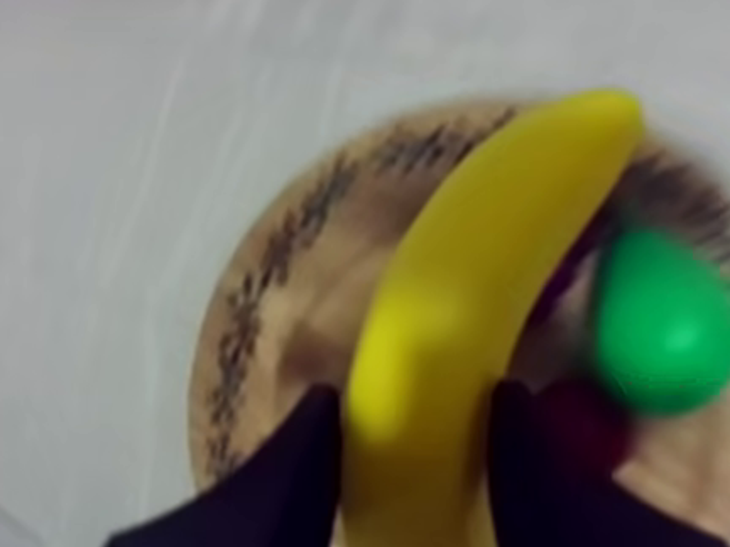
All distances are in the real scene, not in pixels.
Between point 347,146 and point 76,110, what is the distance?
210 mm

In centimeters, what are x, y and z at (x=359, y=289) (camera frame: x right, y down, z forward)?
(-0.3, 0.8, 32.0)

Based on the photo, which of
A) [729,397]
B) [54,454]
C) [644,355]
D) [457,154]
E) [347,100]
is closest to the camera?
[644,355]

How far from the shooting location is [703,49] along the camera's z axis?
0.915 ft

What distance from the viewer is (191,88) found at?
37.4 cm

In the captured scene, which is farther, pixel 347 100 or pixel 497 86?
pixel 347 100

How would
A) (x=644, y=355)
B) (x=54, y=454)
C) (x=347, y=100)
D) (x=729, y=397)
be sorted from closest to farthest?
(x=644, y=355), (x=729, y=397), (x=347, y=100), (x=54, y=454)

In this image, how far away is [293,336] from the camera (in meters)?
0.327

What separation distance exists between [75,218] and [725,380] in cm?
37.5

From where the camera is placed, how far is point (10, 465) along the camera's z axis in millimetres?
396

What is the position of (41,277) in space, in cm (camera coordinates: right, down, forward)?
(-21.6, 0.2, 39.9)

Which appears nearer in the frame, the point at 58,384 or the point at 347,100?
the point at 347,100

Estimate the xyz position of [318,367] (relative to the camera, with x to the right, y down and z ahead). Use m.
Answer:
(-0.023, 0.046, 0.324)

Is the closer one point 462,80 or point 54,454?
point 462,80

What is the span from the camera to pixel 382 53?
33.6cm

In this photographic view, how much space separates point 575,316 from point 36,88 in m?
0.396

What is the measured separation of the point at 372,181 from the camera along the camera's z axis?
31.7 cm

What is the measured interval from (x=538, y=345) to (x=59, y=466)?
306 mm

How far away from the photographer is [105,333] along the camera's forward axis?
0.376 metres

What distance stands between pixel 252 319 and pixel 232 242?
0.048 m

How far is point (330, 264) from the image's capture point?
32.4 cm

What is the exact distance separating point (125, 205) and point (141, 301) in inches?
2.37

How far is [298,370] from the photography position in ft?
1.070
